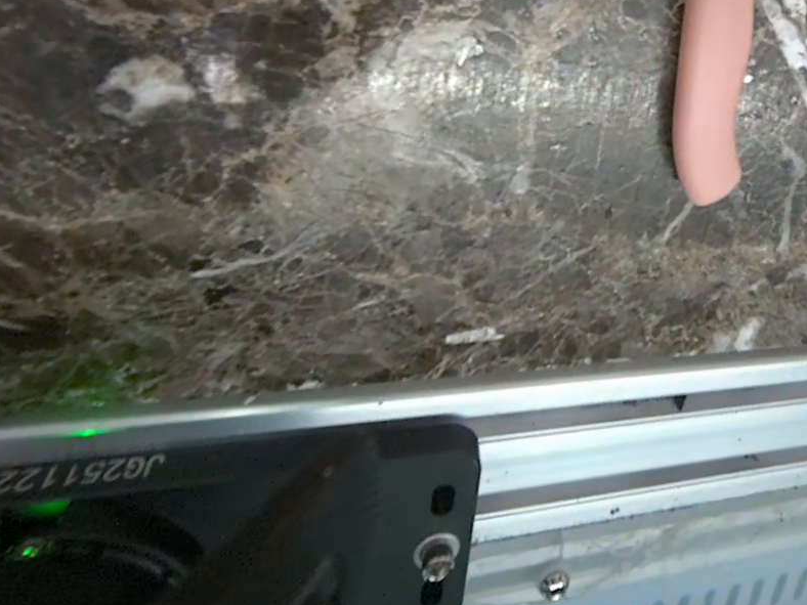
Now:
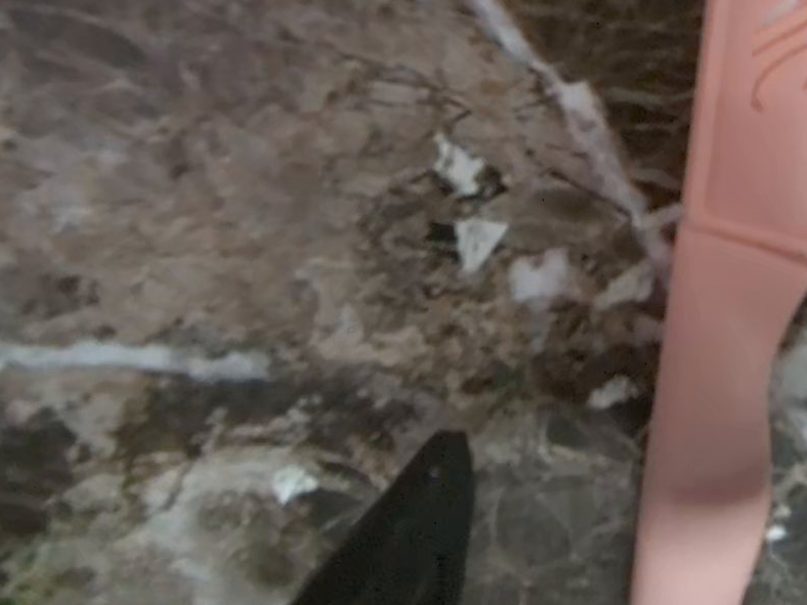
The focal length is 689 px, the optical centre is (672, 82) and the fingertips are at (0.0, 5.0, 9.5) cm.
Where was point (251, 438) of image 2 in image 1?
[444, 14]
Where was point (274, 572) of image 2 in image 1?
[449, 124]
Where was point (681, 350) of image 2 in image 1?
out of view
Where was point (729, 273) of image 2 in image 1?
out of view
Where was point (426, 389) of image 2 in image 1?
out of view
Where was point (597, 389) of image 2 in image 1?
out of view
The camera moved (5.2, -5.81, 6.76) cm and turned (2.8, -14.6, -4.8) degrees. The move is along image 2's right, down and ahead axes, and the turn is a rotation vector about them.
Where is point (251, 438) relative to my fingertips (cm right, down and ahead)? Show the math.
Same point in image 1: (444, 14)
Lens distortion: small
Without the rotation = (444, 14) rotated by (-2.8, 14.6, 4.8) degrees = (632, 40)
Shift in y = 40 - 438 = -398 px
Pixels from centre = 40 - 82 = -42 px
Depth = (focal length * move down - pixels from centre * move ahead) / shift = (689 * (-5.81) - (-42) * 6.76) / (-398) = (-4003.09 - (-283.92)) / (-398) = -3719.17 / (-398) = 9.3 cm
Right of the camera: about -5.7 cm
Down from the camera: about 4.5 cm
From the fingertips = (right, down, depth) - fingertips = (-5.7, 4.5, 9.3) - (0.0, 5.0, 9.5) = (-5.7, -0.5, -0.2) cm
Between the fingers? no
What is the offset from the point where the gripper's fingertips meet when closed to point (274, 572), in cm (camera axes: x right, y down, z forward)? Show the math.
Same point in image 1: (449, 124)
Lens distortion: small
Without the rotation = (449, 124) rotated by (-2.8, 14.6, 4.8) degrees = (627, 144)
Shift in y = 144 - 572 = -428 px
Pixels from centre = 144 - 82 = 62 px
Depth = (focal length * move down - pixels from centre * move ahead) / shift = (689 * (-5.81) - 62 * 6.76) / (-428) = (-4003.09 - 419.12) / (-428) = -4422.21 / (-428) = 10.3 cm
Right of the camera: about -5.9 cm
Down from the camera: about 6.9 cm
From the fingertips = (right, down, depth) - fingertips = (-5.9, 6.9, 10.3) - (0.0, 5.0, 9.5) = (-5.9, 1.9, 0.8) cm
Between the fingers? no
